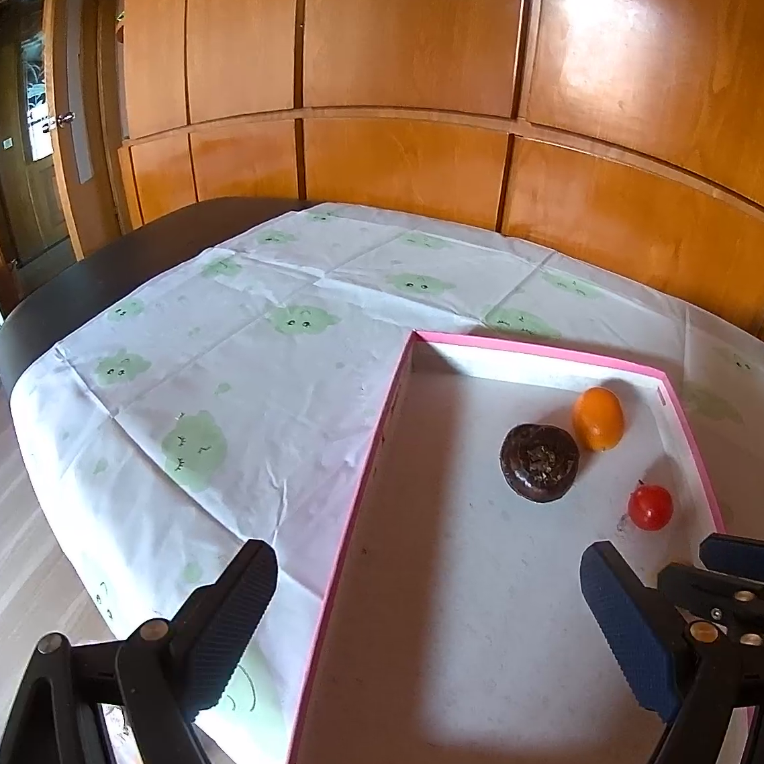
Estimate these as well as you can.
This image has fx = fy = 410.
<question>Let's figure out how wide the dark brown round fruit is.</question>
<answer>About 4.2 centimeters.</answer>
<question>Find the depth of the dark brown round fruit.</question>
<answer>It's 20.3 centimeters away.</answer>
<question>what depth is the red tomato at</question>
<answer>19.0 centimeters from the camera.</answer>
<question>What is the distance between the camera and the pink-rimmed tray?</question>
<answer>Maybe 18.8 centimeters.</answer>
